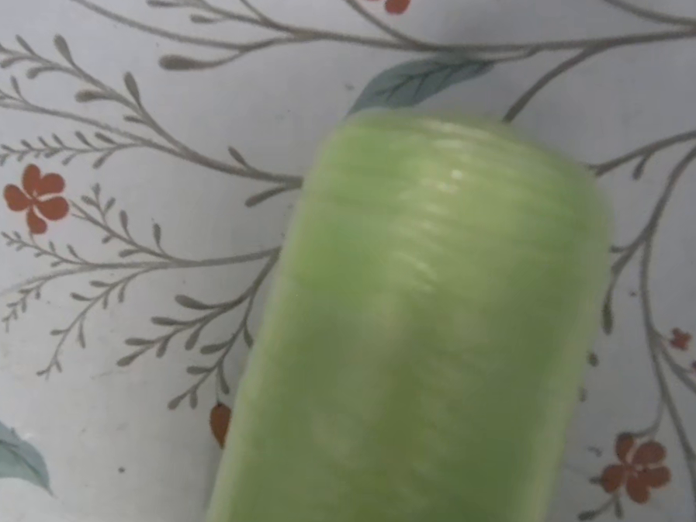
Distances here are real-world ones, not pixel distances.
Q: Can you measure the spot at pixel (197, 301) to the spot at pixel (649, 394)?
A: I'd say 92mm.
Q: Can you measure the spot at pixel (309, 6) to the spot at pixel (248, 59)?
A: I'd say 16mm.
Q: Can you measure the spot at pixel (687, 113) to the spot at pixel (142, 468)?
A: I'd say 127mm.
Q: Looking at this photo, what's the depth of the spot at pixel (687, 113)?
A: 103mm, roughly.
Q: please estimate depth for the spot at pixel (197, 301)
A: It's roughly 109mm from the lens.
Q: what is distance of the spot at pixel (452, 58) to the camera
A: 108mm from the camera.
